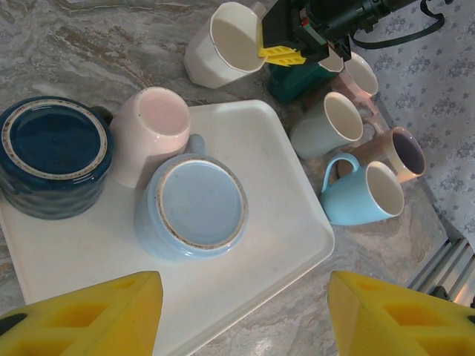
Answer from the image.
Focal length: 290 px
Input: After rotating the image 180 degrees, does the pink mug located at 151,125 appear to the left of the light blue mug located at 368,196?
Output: no
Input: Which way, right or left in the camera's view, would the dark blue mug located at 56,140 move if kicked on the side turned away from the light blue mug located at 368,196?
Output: right
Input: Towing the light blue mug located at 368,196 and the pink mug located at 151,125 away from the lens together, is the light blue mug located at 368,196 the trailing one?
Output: no
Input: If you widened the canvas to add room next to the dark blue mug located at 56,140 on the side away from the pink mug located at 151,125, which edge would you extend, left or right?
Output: left
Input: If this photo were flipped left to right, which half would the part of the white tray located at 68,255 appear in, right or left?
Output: right
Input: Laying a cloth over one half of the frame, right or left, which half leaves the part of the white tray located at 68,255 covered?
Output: left
